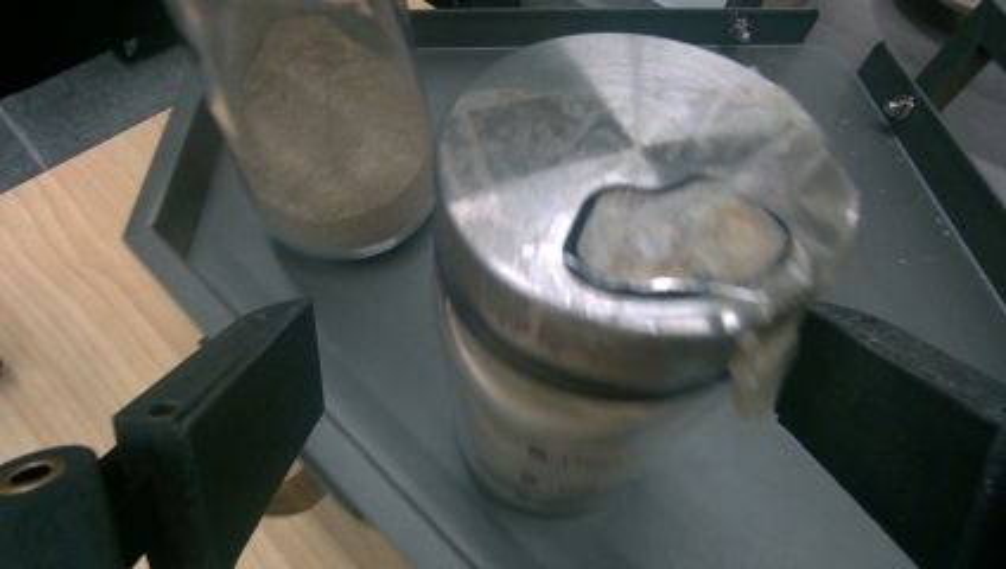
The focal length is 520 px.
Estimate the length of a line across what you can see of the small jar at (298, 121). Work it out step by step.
Actual span ≈ 5.7 cm
Opposite edges: (226, 137), (423, 96)
Apparent span = √((423 − 226)² + (137 − 96)²) = 201 px
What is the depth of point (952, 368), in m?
0.07
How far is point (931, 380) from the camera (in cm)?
6.4
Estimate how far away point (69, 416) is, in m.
0.27
